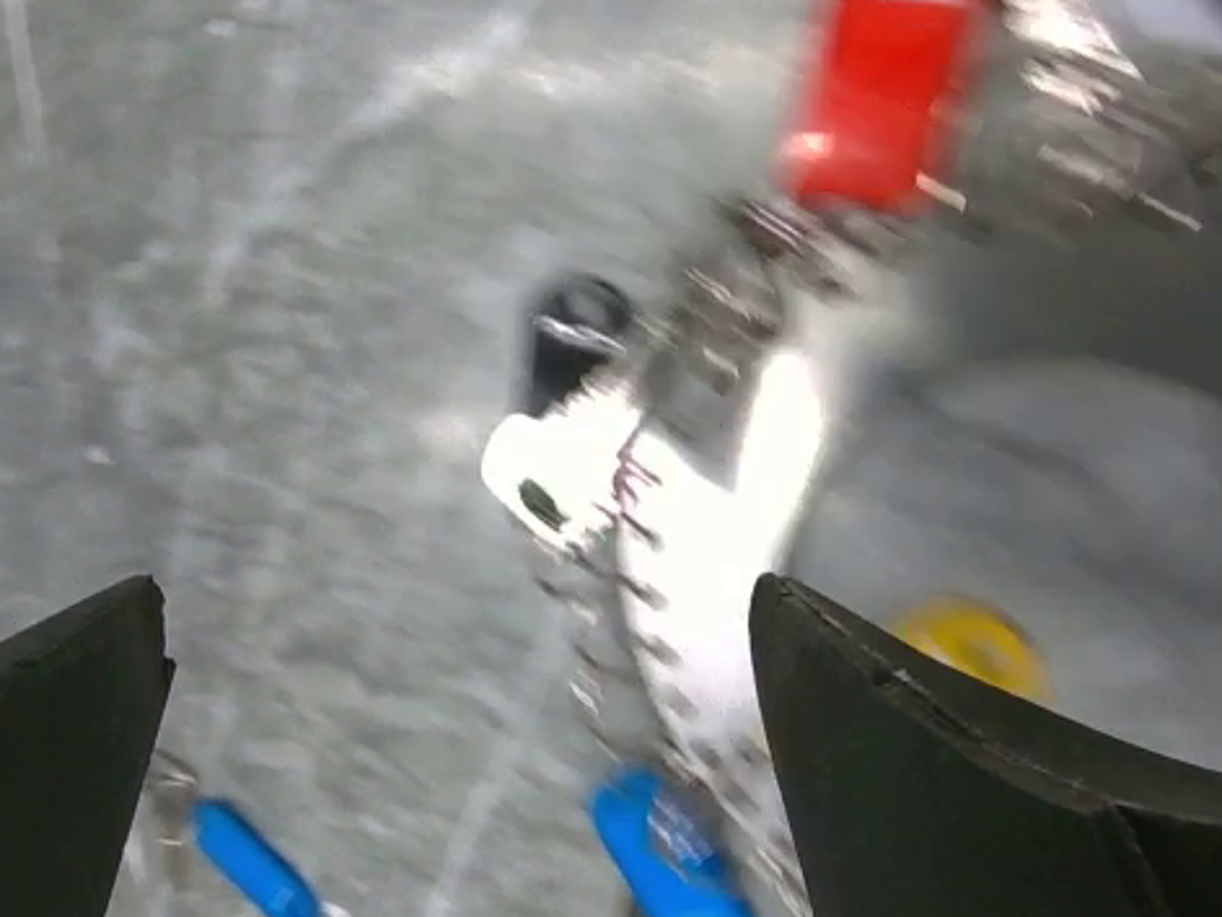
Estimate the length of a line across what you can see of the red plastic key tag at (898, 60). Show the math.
True size ≈ 2.2 cm
Edge pixels: (820, 39), (967, 79)
Size in the image = √((967 − 820)² + (79 − 39)²) = 152 px
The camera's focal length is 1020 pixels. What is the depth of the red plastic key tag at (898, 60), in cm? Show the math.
Depth = focal length × true size / size in the image = 1020 × 2.2 / 152 = 14.8 cm
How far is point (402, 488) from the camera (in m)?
0.225
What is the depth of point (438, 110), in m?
0.194
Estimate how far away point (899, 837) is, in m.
0.096
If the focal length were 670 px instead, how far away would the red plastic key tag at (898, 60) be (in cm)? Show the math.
Depth = focal length × true size / size in the image = 670 × 2.2 / 152 = 9.7 cm
